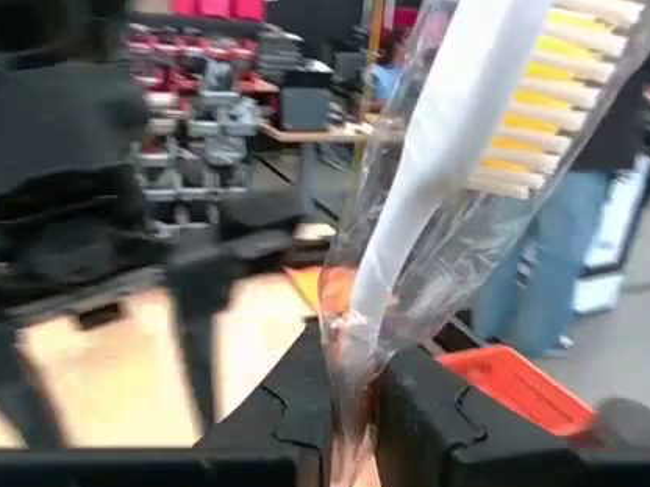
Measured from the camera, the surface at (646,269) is 297.0 centimeters away.
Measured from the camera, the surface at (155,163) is 215.8 centimeters away.
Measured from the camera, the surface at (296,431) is 6.0 centimeters away.
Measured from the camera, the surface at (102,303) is 18.8 centimeters away.
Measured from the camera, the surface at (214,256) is 18.7 centimeters away.
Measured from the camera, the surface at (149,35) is 201.0 centimeters away.
